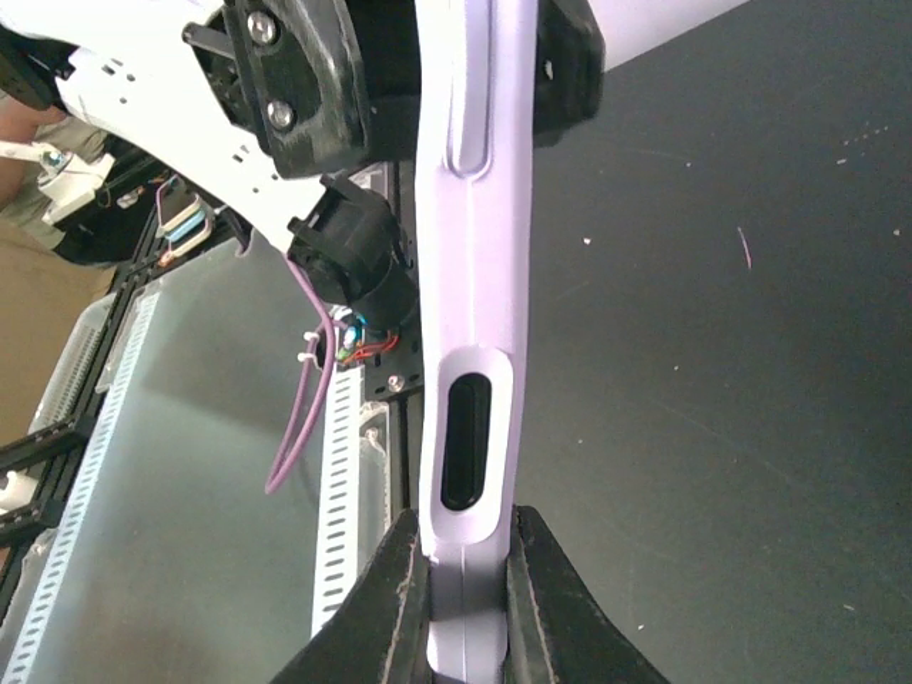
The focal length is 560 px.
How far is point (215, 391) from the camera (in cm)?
64.5
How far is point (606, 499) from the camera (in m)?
0.369
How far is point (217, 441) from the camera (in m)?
0.593
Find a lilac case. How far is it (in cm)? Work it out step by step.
Position in the image: (476, 257)
Opposite edges: (424, 341), (528, 342)
Span in pixels = √((528 − 424)² + (342 − 341)²) = 104 px
True span ≈ 1.3 cm
Depth = focal length × true span ÷ span in pixels = 560 × 1.3 ÷ 104 = 7.0 cm
